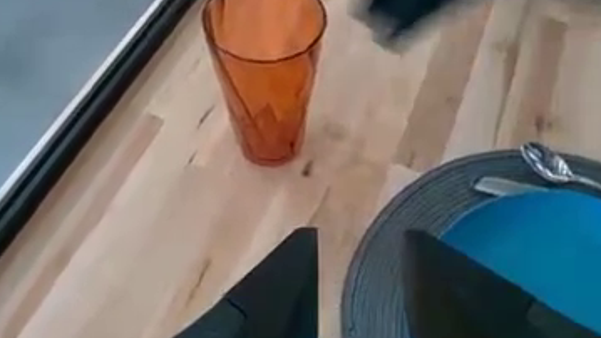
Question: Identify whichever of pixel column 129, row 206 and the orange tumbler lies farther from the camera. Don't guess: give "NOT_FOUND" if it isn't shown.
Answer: pixel column 129, row 206

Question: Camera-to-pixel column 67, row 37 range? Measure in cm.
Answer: 172.8

